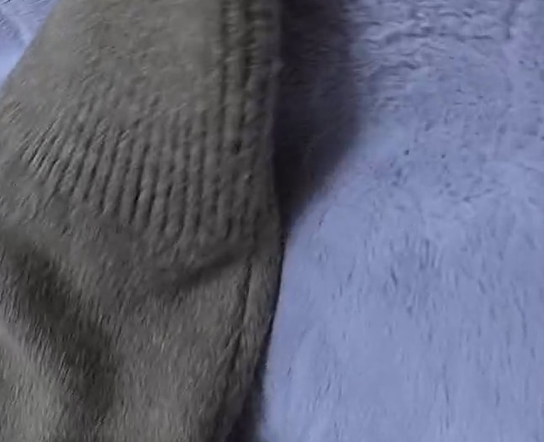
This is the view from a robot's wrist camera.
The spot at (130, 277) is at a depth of 9.7 cm.
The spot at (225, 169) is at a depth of 9.2 cm.
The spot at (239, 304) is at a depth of 9.4 cm.
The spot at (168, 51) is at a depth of 9.2 cm.
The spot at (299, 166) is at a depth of 10.0 cm.
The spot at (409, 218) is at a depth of 8.8 cm.
